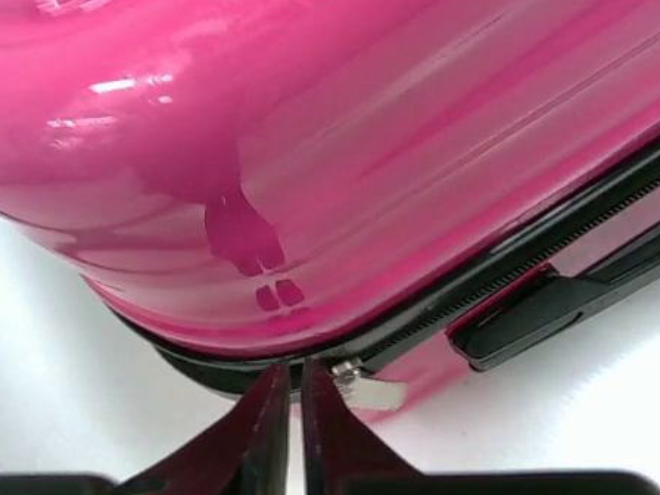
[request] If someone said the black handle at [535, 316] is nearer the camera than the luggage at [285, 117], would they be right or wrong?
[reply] wrong
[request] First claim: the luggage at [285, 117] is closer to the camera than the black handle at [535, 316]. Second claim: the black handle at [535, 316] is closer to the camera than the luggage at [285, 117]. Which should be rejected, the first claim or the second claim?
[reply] the second claim
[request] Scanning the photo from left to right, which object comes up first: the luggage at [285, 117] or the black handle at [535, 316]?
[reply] the luggage
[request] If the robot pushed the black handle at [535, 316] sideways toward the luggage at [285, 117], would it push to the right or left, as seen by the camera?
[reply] left
